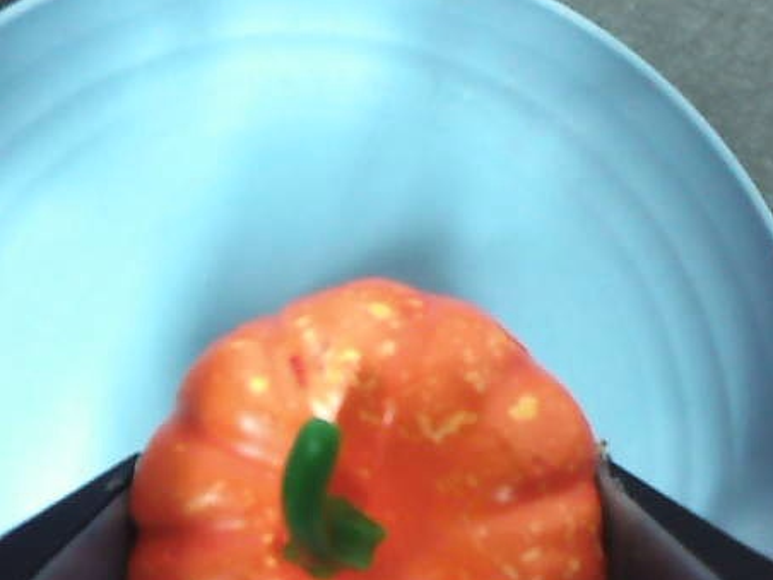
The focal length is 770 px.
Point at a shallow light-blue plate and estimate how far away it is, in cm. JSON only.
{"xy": [12, 226], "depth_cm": 15.5}
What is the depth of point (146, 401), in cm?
16.1
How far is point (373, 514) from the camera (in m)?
0.11
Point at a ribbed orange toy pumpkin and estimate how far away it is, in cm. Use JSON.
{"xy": [371, 500], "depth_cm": 10.7}
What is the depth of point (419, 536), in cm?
10.5
